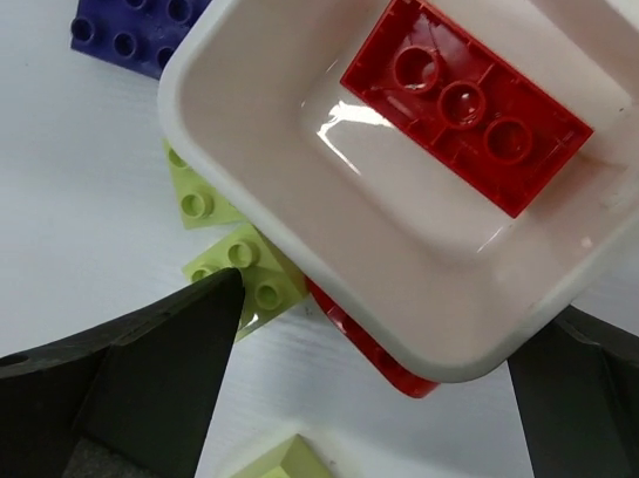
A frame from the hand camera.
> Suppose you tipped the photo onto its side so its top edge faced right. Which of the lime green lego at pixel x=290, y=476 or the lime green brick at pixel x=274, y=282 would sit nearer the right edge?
the lime green brick
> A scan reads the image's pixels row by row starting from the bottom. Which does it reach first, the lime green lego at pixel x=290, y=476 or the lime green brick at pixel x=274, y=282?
the lime green lego
